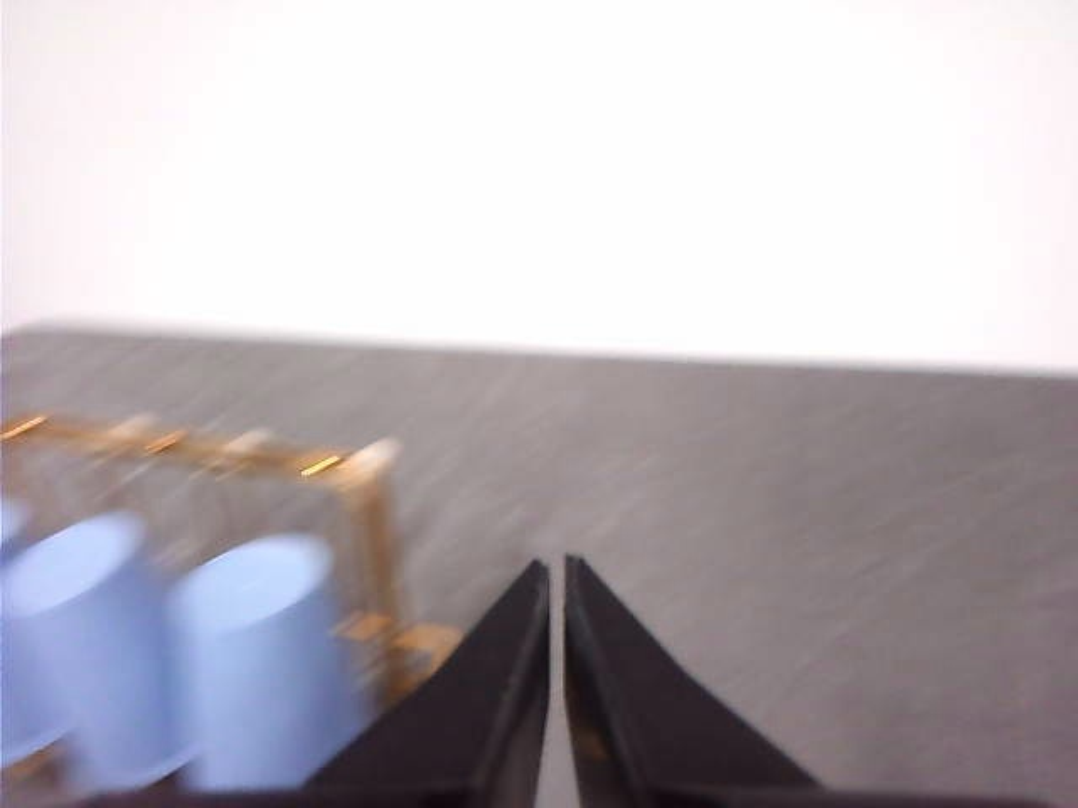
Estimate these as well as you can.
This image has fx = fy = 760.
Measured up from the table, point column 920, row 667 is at 0.9 inches.
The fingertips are 11.7 inches off the table.
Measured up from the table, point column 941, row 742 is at 1.3 inches.
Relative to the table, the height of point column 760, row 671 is 1.1 inches.
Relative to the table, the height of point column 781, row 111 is 1.1 inches.
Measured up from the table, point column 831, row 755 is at 1.5 inches.
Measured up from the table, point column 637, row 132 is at 0.8 inches.
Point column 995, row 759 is 1.3 inches above the table.
